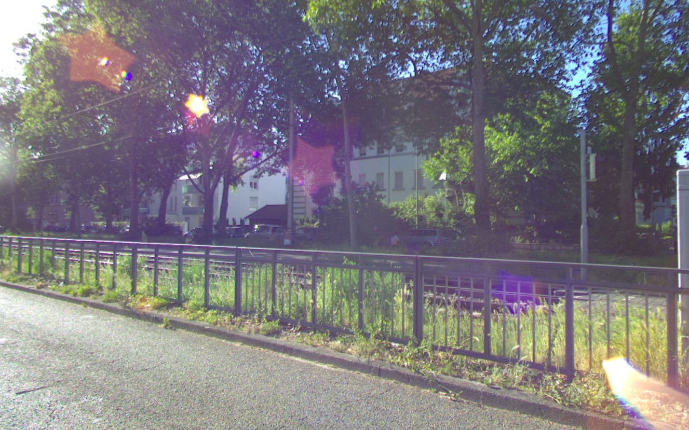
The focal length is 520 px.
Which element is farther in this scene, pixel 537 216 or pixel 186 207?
pixel 186 207

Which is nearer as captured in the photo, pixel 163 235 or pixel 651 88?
pixel 651 88

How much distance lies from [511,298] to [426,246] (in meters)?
15.4

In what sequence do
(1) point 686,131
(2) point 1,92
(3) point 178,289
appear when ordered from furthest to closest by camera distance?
(2) point 1,92 > (1) point 686,131 > (3) point 178,289

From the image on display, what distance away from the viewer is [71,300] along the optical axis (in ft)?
29.8

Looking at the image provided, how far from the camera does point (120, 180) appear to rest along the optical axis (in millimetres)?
51820

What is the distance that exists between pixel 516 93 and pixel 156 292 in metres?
18.6

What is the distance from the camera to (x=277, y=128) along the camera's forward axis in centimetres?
3595

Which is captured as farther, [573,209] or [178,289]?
[573,209]

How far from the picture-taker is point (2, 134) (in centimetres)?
5502

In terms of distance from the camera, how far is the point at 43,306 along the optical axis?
8878 mm

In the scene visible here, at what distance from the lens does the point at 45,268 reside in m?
12.4

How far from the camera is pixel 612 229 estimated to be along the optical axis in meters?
22.5

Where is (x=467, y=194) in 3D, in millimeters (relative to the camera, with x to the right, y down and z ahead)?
(9626, -1531, 40290)

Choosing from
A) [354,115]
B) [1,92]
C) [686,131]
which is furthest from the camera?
[1,92]

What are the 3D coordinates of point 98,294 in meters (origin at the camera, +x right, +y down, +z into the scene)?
(-4.42, 1.39, 9.40)

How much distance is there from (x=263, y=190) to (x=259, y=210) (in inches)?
111

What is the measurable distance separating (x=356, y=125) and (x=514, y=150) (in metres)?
11.6

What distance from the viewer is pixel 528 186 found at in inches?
1418

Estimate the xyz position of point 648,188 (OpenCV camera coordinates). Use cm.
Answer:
(2556, -222, 4334)

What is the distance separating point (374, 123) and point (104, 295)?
2689cm

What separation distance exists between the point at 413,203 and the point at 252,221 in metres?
25.5

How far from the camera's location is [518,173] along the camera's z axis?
123 ft
